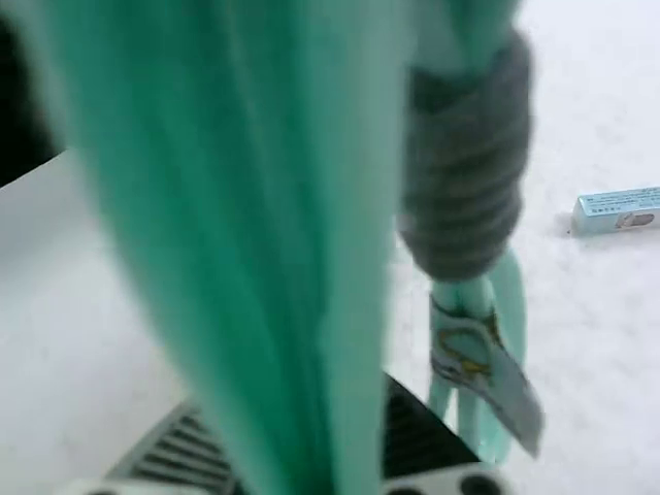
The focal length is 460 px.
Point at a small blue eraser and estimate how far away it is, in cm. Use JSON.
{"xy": [616, 208], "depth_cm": 24.4}
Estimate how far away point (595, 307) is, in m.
0.23
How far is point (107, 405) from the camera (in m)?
0.26
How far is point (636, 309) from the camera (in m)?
0.23
